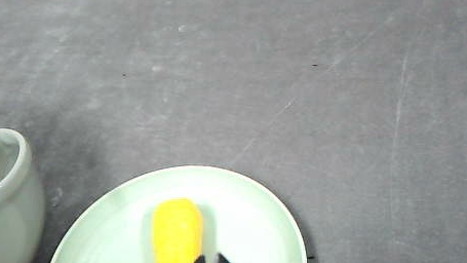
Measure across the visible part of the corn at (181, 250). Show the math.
True size ≈ 3.7 cm
Endpoints: (153, 250), (202, 250)
Size in the image = 202 - 153 = 49 px
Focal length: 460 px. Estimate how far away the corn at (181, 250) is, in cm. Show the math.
Depth = focal length * true size / size in the image = 460 * 3.7 / 49 = 34.7 cm
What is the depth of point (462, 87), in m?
0.455
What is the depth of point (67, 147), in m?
0.490
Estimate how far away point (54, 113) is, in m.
0.531
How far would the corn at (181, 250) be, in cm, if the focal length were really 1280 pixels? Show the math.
Depth = focal length * true size / size in the image = 1280 * 3.7 / 49 = 96.7 cm
